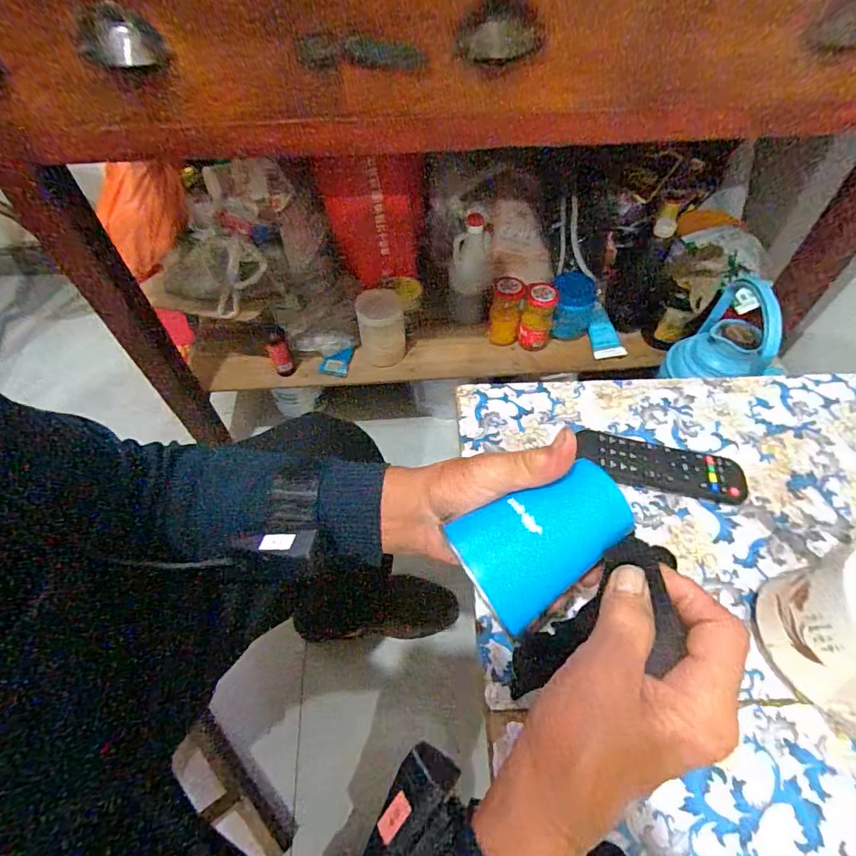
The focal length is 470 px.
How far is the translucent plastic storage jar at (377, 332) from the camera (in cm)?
85.7
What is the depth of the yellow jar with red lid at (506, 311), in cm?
90.5
